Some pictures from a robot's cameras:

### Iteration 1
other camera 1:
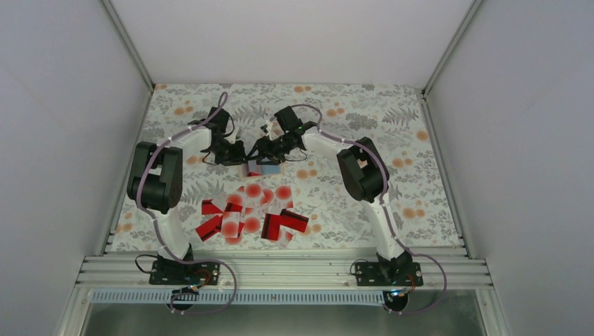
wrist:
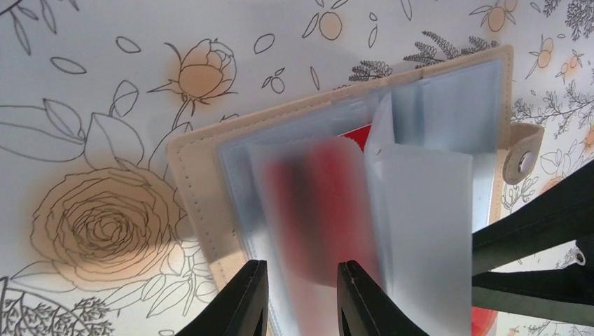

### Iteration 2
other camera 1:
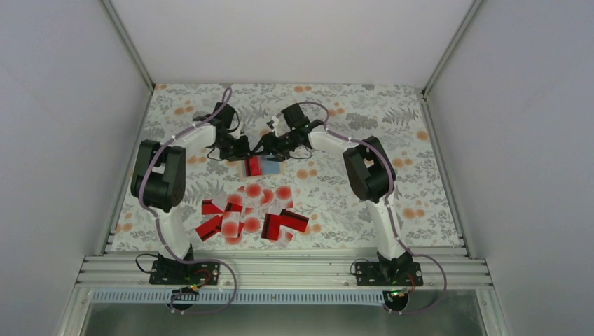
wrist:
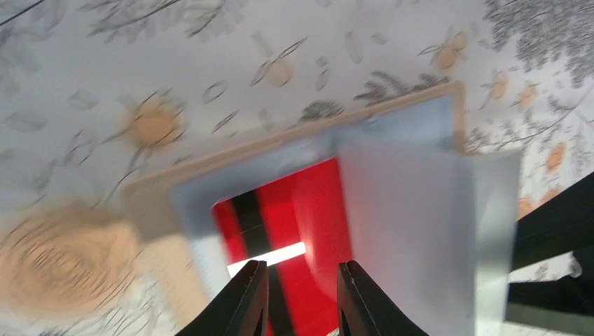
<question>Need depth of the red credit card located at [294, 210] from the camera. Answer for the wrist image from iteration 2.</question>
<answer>0.130 m</answer>
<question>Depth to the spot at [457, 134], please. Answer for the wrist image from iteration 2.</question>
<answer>0.165 m</answer>
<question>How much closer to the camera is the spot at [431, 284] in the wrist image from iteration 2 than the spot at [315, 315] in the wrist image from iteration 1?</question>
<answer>0.028 m</answer>
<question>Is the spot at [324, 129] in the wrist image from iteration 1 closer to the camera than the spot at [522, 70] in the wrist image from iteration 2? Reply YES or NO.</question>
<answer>YES</answer>
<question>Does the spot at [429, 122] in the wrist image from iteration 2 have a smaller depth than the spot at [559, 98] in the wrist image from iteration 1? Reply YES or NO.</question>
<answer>YES</answer>
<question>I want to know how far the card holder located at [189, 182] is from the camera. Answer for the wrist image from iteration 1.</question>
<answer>0.099 m</answer>
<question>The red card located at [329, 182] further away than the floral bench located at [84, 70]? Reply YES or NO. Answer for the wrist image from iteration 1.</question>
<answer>YES</answer>
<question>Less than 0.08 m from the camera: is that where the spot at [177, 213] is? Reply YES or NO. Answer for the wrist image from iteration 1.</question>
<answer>NO</answer>
